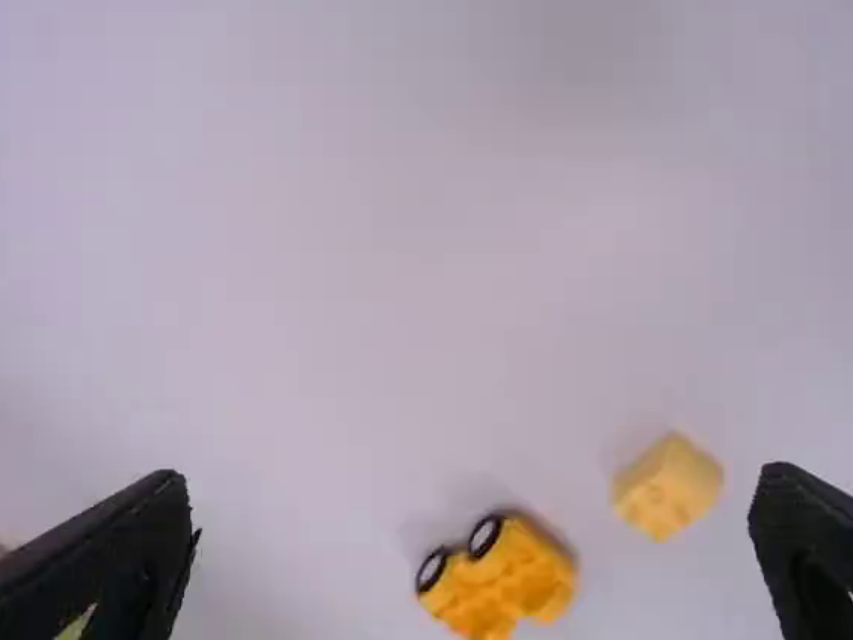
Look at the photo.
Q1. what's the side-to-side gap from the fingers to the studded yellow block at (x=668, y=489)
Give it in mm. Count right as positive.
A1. 95

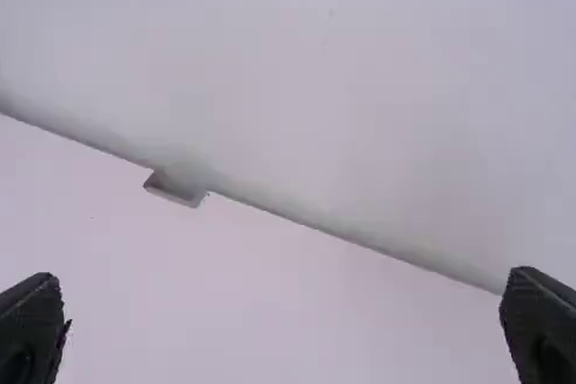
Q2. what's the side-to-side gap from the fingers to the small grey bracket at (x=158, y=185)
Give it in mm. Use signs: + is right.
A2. -140

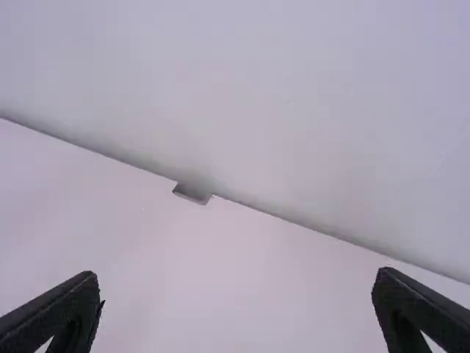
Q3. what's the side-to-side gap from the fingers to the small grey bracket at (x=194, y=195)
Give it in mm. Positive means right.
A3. -75

